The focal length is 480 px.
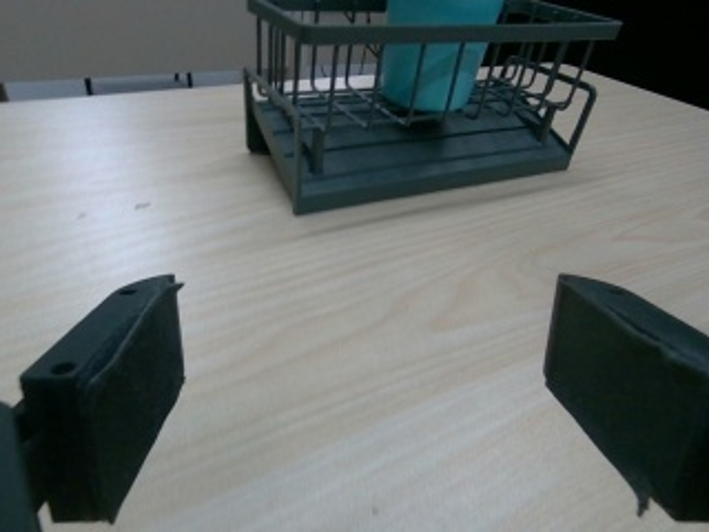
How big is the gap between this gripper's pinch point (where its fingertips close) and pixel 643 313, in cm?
5.5

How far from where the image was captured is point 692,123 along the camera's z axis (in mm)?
544

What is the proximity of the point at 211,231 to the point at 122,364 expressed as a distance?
0.653 ft

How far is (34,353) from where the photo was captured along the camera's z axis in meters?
0.181

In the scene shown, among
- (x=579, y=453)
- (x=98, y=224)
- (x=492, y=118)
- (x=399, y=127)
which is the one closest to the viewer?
(x=579, y=453)

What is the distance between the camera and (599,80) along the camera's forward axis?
66.2cm

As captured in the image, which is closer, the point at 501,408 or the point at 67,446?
the point at 67,446

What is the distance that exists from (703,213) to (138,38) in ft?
5.048

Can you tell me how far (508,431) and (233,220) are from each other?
0.180 meters

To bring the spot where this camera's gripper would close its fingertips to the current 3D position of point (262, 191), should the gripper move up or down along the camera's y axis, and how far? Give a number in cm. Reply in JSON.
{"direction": "up", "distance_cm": 5.5}

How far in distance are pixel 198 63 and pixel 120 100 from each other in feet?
4.234

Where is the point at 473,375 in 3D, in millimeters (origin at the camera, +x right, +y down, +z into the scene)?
(49, 46, 205)

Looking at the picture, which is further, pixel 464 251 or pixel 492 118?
pixel 492 118

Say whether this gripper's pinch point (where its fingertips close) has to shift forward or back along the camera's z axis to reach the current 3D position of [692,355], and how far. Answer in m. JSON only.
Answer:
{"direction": "back", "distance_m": 0.045}

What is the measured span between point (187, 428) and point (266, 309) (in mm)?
68

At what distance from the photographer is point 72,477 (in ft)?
0.211

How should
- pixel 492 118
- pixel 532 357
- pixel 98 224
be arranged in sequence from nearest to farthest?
1. pixel 532 357
2. pixel 98 224
3. pixel 492 118

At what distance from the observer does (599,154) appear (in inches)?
17.18

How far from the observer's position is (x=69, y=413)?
0.062 meters

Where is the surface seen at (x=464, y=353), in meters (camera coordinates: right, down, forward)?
(0.048, 0.039, 0.215)

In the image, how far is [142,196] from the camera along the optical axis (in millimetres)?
283

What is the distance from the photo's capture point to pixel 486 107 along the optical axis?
1.270 ft

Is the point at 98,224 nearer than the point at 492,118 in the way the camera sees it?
Yes

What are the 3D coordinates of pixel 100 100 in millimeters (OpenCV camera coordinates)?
(-218, -142, 398)

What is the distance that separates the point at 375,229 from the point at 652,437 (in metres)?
0.219

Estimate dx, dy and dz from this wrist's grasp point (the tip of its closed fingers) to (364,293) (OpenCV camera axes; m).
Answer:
(0.002, 0.006, 0.123)

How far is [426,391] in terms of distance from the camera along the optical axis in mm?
194
